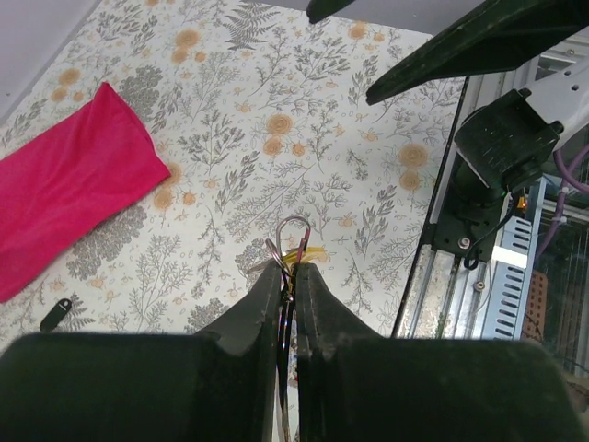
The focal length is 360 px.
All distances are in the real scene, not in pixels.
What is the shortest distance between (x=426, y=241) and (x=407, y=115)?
0.649ft

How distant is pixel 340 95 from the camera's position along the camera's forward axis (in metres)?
0.554

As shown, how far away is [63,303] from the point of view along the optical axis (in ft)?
1.538

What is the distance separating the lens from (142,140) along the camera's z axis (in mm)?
539

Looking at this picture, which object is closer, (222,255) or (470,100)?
(222,255)

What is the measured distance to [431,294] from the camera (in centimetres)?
42.9

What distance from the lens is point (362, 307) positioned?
432mm

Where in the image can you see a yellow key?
[308, 251]

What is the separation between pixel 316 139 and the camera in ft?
1.733

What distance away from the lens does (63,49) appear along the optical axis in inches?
26.01

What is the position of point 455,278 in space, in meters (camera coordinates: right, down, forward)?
(0.193, 0.064, 0.435)

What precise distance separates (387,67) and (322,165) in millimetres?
204

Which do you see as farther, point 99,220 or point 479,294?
point 99,220

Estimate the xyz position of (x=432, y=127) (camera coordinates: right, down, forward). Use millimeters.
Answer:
(196, -143, 516)

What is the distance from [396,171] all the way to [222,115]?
28.1cm

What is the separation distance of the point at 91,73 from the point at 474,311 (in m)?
0.715

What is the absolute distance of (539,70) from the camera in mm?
548

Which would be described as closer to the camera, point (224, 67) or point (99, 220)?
point (99, 220)
